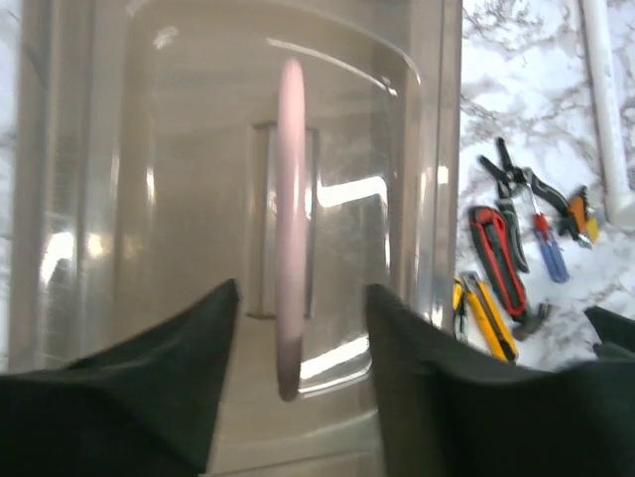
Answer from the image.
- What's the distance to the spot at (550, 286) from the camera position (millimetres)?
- 531 mm
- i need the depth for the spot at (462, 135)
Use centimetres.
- 46.7 cm
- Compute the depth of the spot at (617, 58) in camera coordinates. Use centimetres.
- 58.0 cm
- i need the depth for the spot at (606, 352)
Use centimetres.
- 37.1 cm
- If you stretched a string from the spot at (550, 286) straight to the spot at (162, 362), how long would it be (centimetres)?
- 57.2 cm
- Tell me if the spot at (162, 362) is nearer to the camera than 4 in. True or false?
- true
